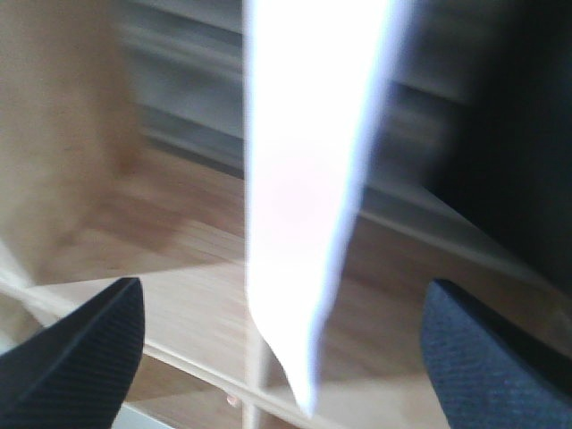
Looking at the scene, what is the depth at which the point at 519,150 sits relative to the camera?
49.4 cm

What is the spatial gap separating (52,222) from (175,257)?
6.46 inches

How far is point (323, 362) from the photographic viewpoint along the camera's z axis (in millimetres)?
544

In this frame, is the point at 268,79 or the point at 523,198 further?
the point at 523,198

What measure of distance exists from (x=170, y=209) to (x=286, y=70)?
0.58 metres

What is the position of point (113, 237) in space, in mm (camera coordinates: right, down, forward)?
(-246, 55, 635)

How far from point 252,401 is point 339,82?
49.2 centimetres

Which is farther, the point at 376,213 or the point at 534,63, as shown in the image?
the point at 376,213

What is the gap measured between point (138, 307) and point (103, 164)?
59.2 centimetres

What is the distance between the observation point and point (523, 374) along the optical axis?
0.08m

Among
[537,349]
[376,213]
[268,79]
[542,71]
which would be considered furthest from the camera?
[376,213]

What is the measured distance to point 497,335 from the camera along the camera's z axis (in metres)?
0.09

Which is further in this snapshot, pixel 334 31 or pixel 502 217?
pixel 502 217

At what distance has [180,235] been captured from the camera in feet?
2.10

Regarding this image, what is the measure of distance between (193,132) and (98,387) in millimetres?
669

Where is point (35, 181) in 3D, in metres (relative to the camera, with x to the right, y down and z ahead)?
(-0.300, -0.021, 0.534)

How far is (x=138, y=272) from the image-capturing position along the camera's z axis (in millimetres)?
599

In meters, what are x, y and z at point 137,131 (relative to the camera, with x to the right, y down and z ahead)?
(-0.239, -0.108, 0.712)

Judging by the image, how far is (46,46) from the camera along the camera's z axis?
493 millimetres

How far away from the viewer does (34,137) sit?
0.51m

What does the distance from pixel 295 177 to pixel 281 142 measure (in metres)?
0.01

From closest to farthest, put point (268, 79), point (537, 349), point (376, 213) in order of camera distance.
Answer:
point (537, 349), point (268, 79), point (376, 213)

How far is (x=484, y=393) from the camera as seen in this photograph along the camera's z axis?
8.8 centimetres
